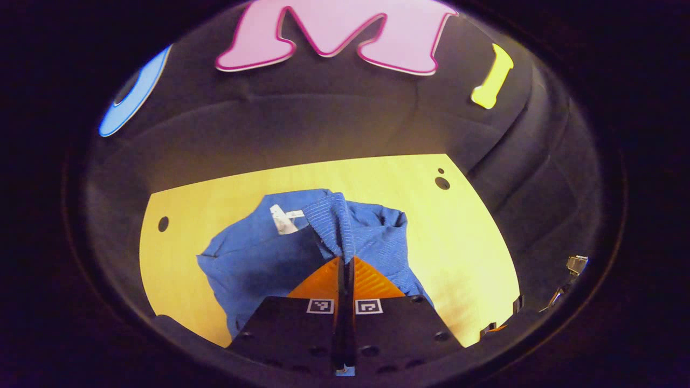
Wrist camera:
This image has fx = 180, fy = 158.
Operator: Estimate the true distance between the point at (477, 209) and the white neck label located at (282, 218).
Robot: Approx. 57.5cm.
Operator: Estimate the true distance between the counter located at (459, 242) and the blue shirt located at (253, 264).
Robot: Approx. 48.4cm.
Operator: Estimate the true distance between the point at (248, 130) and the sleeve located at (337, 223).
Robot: Approx. 26.6cm.
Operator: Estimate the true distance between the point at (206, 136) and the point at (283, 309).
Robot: Approx. 34.6cm.
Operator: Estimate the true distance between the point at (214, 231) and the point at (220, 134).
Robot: Approx. 25.8cm.
